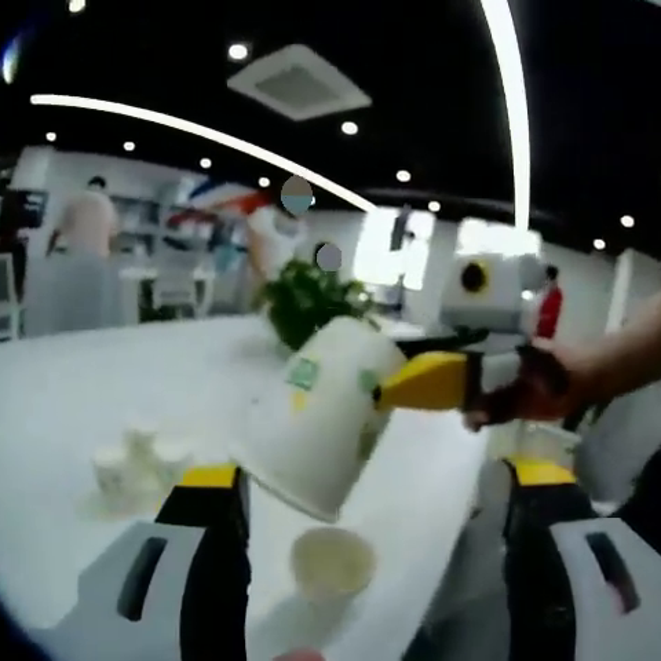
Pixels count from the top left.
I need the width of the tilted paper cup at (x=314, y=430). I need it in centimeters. The tilted paper cup at (x=314, y=430): about 5 cm.
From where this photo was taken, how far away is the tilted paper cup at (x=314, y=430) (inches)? Estimated at 4 in.
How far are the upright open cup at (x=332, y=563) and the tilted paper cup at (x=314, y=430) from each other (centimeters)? I'd say 18 cm.
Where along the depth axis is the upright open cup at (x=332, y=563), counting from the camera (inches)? Roughly 8 in from the viewpoint.
